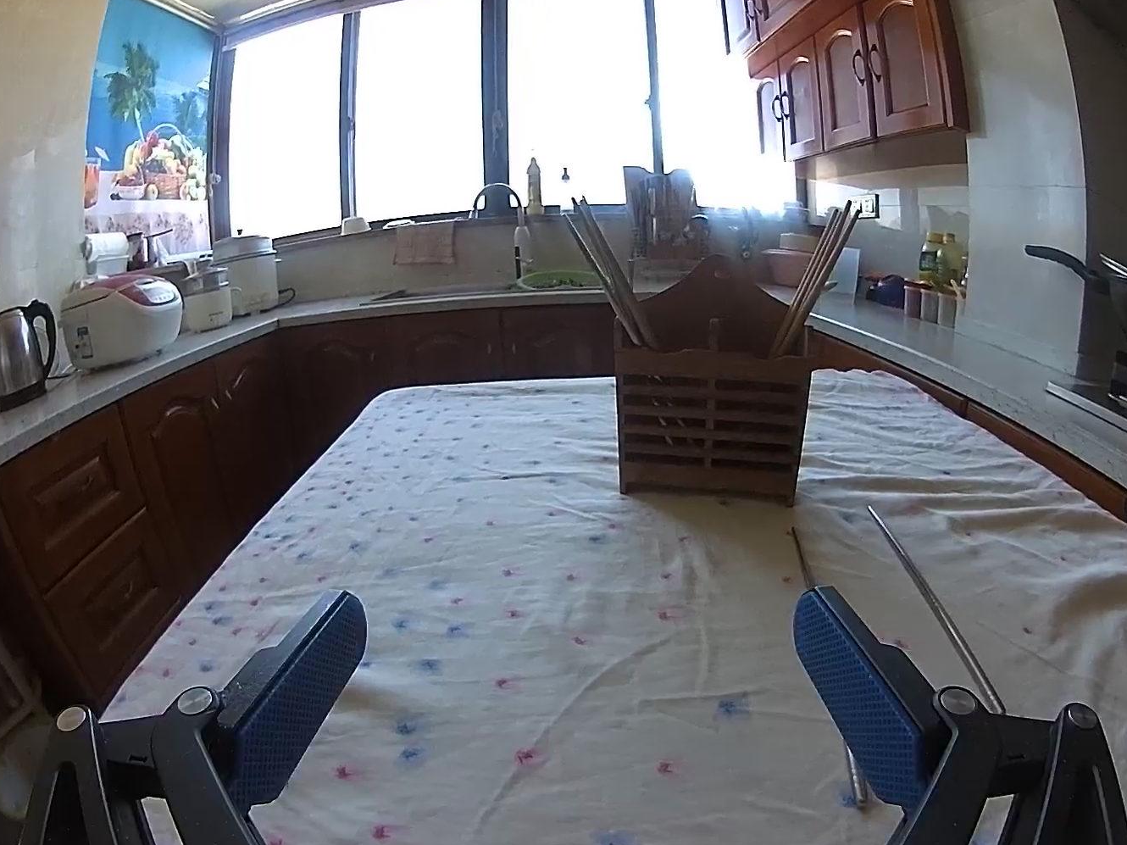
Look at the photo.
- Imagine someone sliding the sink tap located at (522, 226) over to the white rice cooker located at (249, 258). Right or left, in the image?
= left
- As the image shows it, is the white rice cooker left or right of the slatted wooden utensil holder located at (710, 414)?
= left
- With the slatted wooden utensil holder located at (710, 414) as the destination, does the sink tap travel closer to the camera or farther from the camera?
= closer
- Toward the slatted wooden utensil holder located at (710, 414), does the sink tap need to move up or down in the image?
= down
